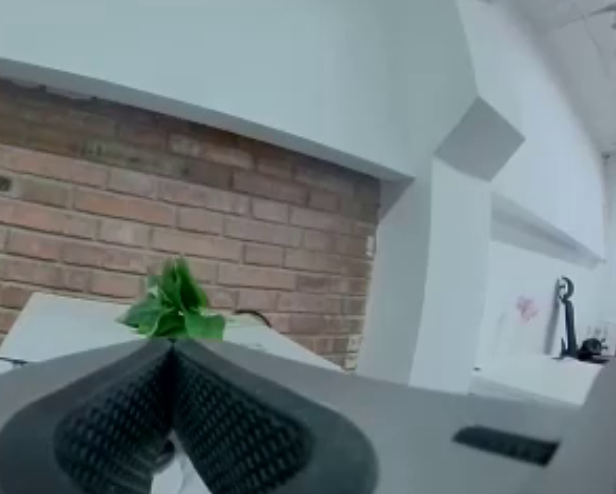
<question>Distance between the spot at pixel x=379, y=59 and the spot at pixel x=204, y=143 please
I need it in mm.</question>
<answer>605 millimetres</answer>
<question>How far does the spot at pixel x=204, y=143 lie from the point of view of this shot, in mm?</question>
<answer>700 millimetres</answer>
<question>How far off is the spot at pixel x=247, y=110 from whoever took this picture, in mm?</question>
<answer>622 millimetres</answer>
